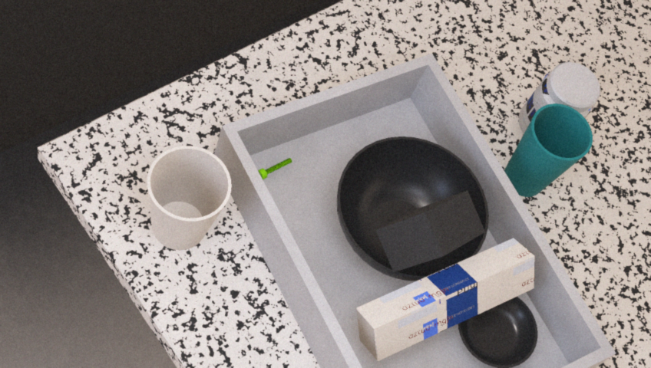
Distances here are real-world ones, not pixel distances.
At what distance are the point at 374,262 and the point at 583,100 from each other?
0.310 m

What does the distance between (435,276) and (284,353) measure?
17.1 cm

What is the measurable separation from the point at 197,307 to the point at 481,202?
1.047 ft

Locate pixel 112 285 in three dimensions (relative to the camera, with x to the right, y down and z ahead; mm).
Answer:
(-357, 170, 1870)

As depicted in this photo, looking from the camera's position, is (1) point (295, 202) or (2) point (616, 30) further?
(2) point (616, 30)

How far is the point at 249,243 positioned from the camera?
1.173 metres

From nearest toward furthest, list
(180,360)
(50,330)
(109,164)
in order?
1. (180,360)
2. (109,164)
3. (50,330)

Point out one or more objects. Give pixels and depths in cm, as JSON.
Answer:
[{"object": "cup", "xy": [557, 139], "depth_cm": 124.4}]

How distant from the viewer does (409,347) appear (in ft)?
3.793

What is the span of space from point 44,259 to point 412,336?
0.945 metres

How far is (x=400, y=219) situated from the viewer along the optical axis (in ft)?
3.690

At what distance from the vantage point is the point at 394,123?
1.276 metres

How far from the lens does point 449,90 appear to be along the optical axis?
4.017 feet

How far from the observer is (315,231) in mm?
1193

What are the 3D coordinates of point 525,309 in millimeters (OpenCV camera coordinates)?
(212, 133, 1184)

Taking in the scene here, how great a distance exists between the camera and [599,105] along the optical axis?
4.450 feet

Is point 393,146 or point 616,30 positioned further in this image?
point 616,30

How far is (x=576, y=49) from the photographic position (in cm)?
138.8
